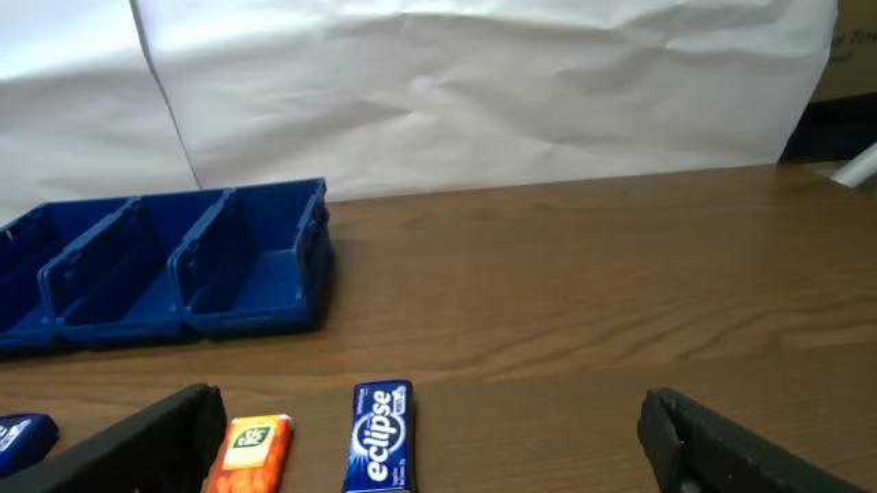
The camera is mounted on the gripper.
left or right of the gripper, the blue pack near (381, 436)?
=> Left.
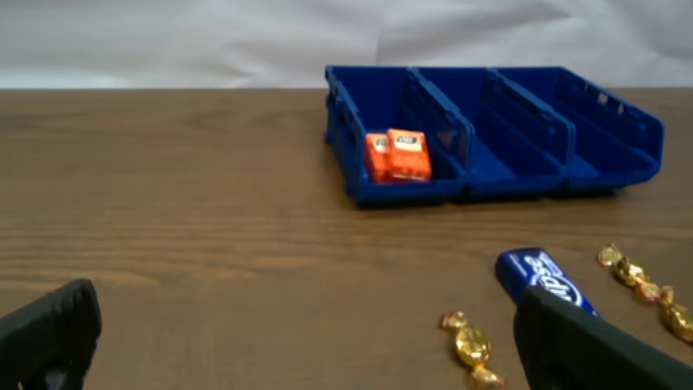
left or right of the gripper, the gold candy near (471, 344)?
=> Right.
